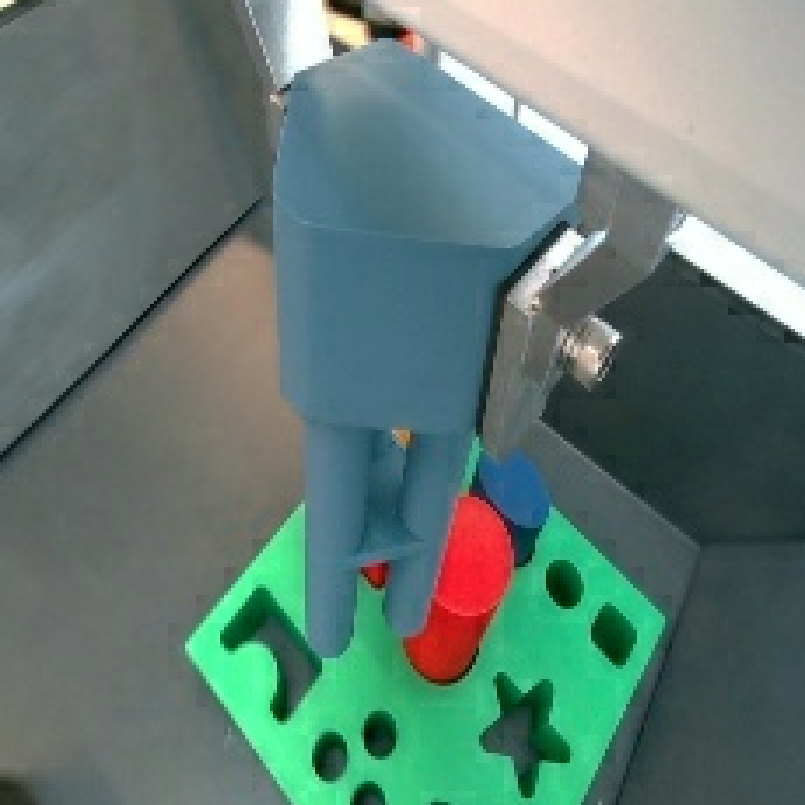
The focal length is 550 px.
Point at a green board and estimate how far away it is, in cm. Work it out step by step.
Pixel: (376, 750)
Endpoints: (218, 693), (631, 693)
Size in the image = 631 - 218 = 413 px
Actual size ≈ 26.4 cm
Depth = focal length · actual size / size in the image = 550 · 26.4 / 413 = 35.2 cm
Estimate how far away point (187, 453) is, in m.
0.464
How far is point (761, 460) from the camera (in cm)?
37.8
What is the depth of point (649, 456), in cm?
43.7
